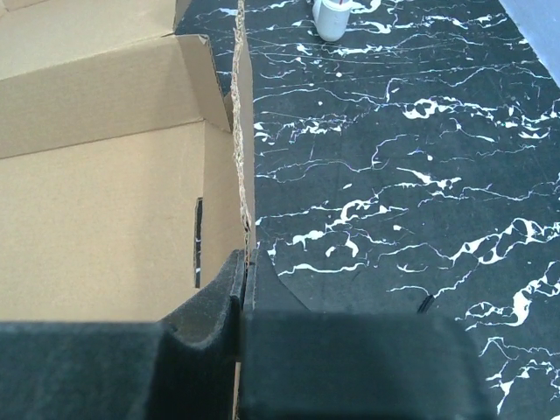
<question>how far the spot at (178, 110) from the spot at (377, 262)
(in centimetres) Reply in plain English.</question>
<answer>The estimated distance from the spot at (377, 262) to the spot at (178, 110) is 21.2 cm.</answer>
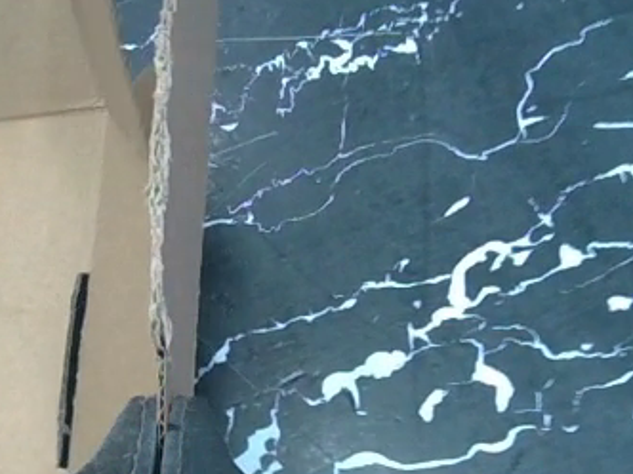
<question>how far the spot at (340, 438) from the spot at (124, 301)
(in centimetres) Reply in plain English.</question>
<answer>The estimated distance from the spot at (124, 301) to the spot at (340, 438) is 8.0 cm.</answer>
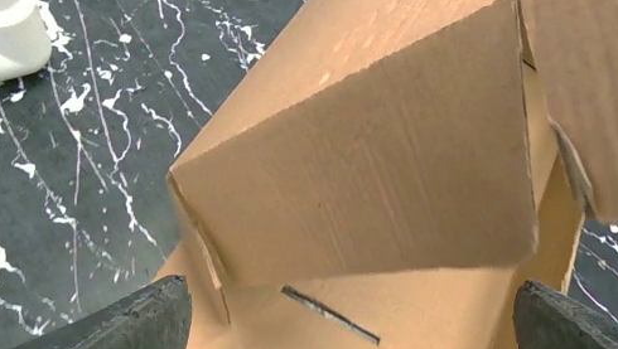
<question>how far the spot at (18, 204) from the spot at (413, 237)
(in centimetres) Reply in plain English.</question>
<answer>The estimated distance from the spot at (413, 237) to the spot at (18, 204) is 23.0 cm.</answer>
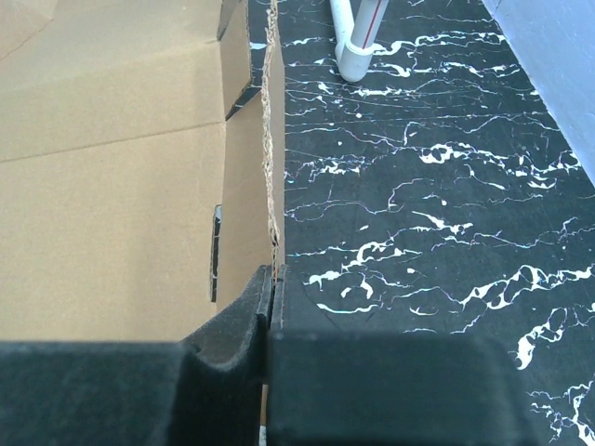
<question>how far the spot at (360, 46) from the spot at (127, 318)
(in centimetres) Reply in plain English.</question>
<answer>The estimated distance from the spot at (127, 318) to the spot at (360, 46) is 35.3 cm.</answer>
